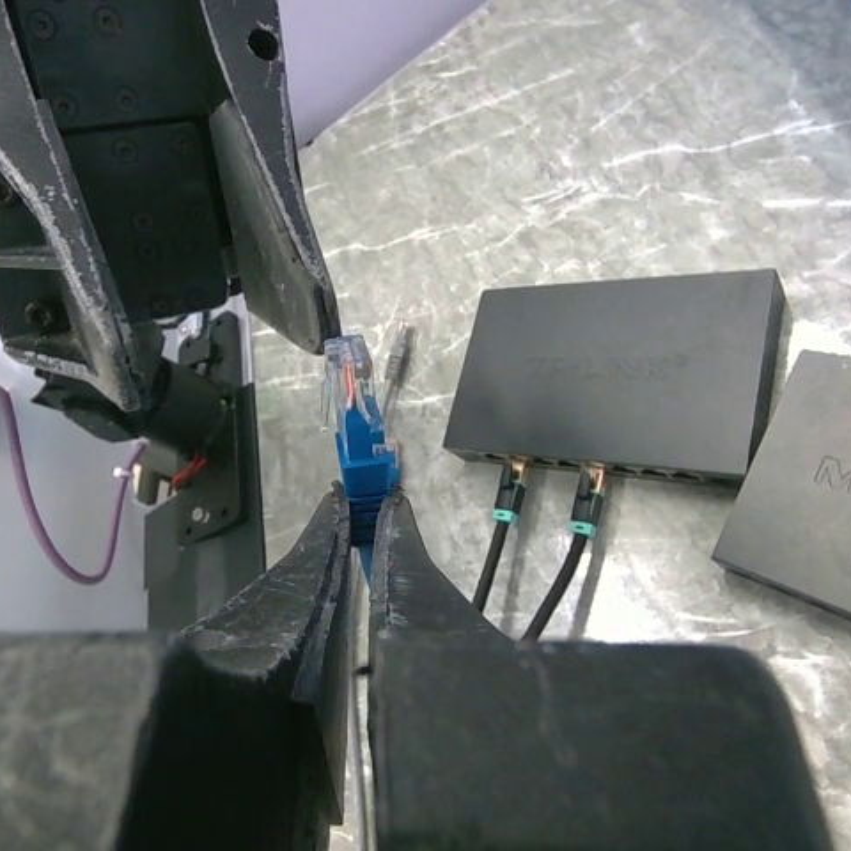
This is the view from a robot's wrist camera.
the switch overall length ... 16 centimeters
the plug or the table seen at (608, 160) farther away ... the table
Euclidean distance the switch seen at (619, 380) to the plug seen at (357, 419) ... 24 centimeters
the switch camera range ... 34 centimeters
